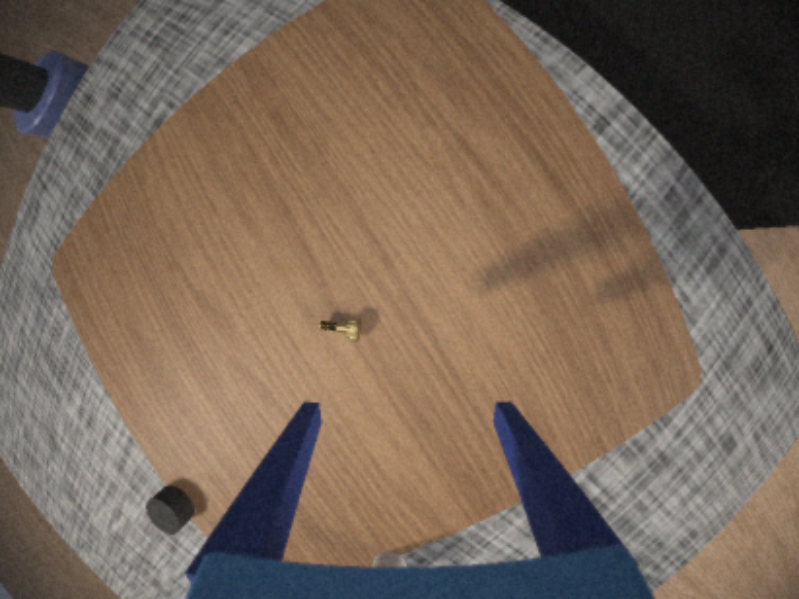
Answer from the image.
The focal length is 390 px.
Operator: What's the approach distance from the fingertips to the bolt at [345, 327] (mm)?
Robot: Around 79 mm forward.
Operator: Which is nearer to the fingers' tips: the cylinder at [170, 510] or the spot at pixel [378, 440]?
Robot: The nearer one: the spot at pixel [378, 440].
Operator: Looking at the image, how far left or right of the fingertips is the bolt at [345, 327] (mm)?
Robot: My estimate is 35 mm left.
Operator: How far forward must the end effector still travel before its fingertips draw level with the spot at pixel [86, 284] (mm)?
Robot: 117 mm more.
Operator: What is the vertical displacement of the spot at pixel [86, 284] from the gripper axis in the gripper frame (mm)?
Robot: 39 mm up in the tool frame.
Operator: What's the remaining forward stroke to the spot at pixel [426, 84] (mm)?
Robot: About 108 mm, forward only.
